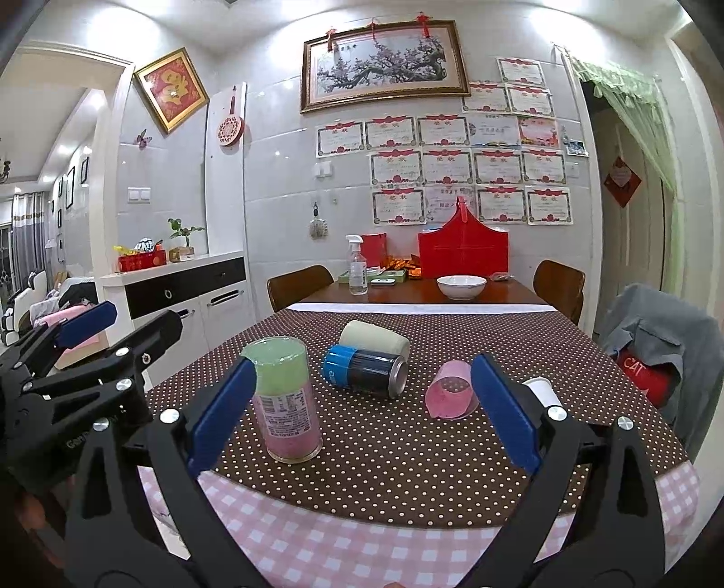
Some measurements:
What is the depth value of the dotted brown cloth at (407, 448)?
Close to 0.27 m.
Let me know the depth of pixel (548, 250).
1.23 m.
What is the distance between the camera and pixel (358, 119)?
Around 1.37 m.
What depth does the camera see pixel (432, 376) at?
It's about 0.43 m away.
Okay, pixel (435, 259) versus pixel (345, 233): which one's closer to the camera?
It looks like pixel (435, 259) is nearer.
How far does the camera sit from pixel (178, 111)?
Maybe 1.31 m.
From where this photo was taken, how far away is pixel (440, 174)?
Pixel (440, 174) sits about 1.32 m away.
